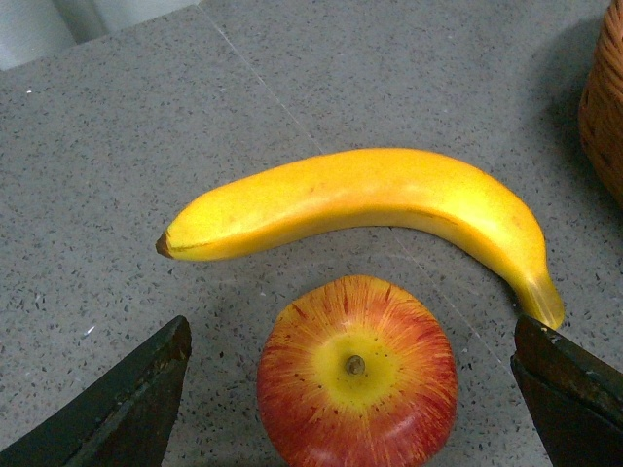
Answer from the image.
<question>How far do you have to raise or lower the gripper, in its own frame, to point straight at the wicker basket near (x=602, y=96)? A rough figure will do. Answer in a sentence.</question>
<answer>In the gripper's frame, the wicker basket's up/down displacement from the approach line is 3 cm up.</answer>
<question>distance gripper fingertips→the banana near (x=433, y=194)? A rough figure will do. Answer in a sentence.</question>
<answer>From the end effector fingertips to the banana it is 10 cm.</answer>
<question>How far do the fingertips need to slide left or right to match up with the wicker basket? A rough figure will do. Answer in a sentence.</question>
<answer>To line the gripper up with the wicker basket, it needs to move 14 cm right.</answer>
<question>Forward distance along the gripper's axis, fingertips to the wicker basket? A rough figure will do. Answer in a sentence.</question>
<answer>The remaining forward travel before the fingers are even with the wicker basket is 13 cm.</answer>
